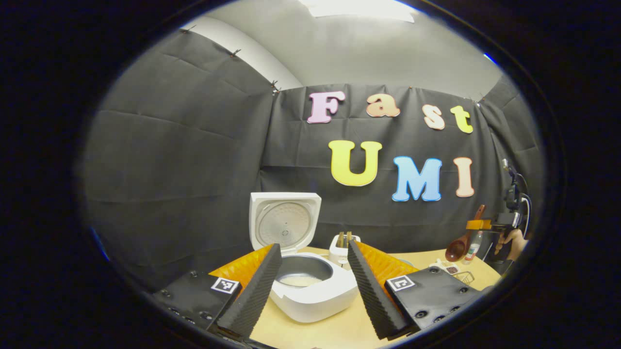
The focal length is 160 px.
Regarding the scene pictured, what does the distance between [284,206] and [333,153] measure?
0.67 metres

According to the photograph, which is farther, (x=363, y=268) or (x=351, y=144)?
(x=351, y=144)

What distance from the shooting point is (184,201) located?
0.62 meters

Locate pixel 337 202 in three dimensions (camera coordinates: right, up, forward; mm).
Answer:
(174, -183, 1001)

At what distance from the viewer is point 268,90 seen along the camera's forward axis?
123.1cm

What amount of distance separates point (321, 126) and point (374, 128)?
1.293ft

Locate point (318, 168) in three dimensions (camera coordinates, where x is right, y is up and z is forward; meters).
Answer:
(0.051, 0.071, 1.070)

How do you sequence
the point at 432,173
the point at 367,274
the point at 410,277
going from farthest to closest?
the point at 432,173
the point at 367,274
the point at 410,277

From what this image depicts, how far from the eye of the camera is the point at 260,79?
1.10m

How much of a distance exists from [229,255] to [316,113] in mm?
1397

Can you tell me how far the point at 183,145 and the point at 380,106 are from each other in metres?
1.33

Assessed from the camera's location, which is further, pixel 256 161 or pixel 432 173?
pixel 256 161

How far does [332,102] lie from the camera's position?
3.650 feet

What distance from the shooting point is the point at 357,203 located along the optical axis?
37.86 inches

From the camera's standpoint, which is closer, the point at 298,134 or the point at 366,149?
the point at 366,149

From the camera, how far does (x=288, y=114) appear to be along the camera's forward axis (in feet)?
4.05

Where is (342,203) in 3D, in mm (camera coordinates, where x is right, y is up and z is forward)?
(208, -193, 989)

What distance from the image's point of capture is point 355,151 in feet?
3.31

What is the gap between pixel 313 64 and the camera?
2.25 meters

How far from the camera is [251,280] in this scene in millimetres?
75

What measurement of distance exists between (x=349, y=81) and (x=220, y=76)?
270.4 cm

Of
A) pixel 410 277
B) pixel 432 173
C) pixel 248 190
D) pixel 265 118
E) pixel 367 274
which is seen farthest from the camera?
pixel 265 118

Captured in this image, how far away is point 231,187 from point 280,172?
390mm
